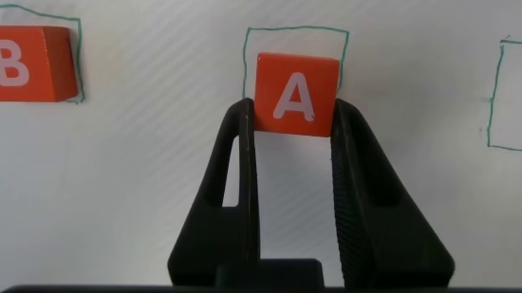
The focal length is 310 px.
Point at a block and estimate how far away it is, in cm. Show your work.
Pixel: (21, 54)
Edges: (21, 26), (21, 100)
Size in pixels = 100 - 26 = 74 px
Real size ≈ 2.9 cm
Depth = focal length × real size / size in pixels = 310 × 2.9 / 74 = 12.1 cm
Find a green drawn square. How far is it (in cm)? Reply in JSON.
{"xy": [302, 27], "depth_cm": 12.7}
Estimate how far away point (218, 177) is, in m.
0.09
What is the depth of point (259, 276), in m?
0.06
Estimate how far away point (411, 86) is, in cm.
13.3
